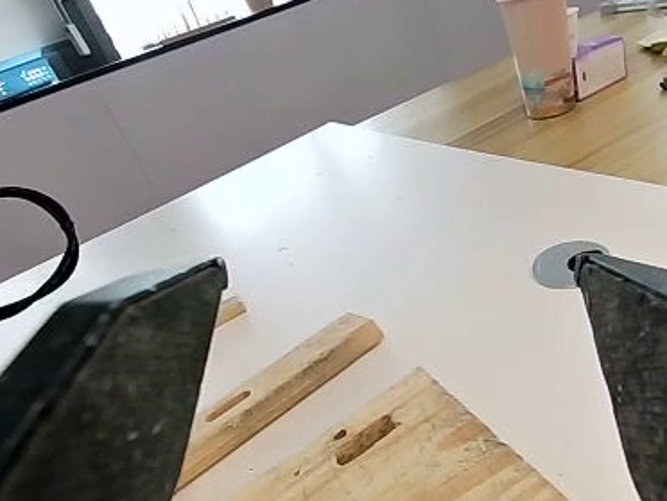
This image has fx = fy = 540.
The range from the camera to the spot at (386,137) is 84 cm.
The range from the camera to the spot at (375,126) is 94 cm.
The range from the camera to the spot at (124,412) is 7 cm.
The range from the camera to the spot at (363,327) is 40 cm.
